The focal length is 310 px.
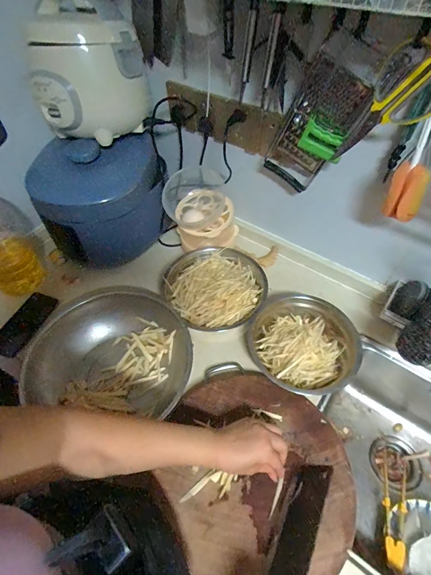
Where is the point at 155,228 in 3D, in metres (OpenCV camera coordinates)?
(-0.152, -0.151, 0.801)

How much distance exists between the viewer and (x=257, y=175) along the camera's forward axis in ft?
2.37

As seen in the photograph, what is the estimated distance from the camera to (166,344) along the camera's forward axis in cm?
66.7

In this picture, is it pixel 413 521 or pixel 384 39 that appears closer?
pixel 384 39

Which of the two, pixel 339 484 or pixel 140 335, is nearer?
pixel 339 484

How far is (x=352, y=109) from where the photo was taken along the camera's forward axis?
1.639 feet

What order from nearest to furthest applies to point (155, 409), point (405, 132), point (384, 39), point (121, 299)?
point (384, 39) < point (405, 132) < point (155, 409) < point (121, 299)

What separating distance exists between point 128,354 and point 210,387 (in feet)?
0.67

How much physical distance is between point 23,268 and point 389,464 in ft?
3.32

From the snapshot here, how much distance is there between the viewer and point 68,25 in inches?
28.51

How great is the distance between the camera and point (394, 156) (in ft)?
1.68

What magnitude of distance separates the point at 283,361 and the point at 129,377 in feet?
1.03

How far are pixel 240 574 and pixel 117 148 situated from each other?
80.0 centimetres

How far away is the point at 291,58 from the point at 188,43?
0.22 m

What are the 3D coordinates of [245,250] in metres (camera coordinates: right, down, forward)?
(0.077, -0.097, 0.820)

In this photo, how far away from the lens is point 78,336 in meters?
0.68

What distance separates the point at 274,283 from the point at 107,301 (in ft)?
1.31

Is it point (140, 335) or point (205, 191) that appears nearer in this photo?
point (140, 335)

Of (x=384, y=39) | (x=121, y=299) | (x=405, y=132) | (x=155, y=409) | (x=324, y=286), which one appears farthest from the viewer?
(x=324, y=286)

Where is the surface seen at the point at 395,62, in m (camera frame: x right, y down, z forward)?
(0.239, -0.298, 0.417)

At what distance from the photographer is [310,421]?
0.55 meters

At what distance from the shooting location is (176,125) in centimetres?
77.4

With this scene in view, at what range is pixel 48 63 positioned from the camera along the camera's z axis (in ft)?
2.04
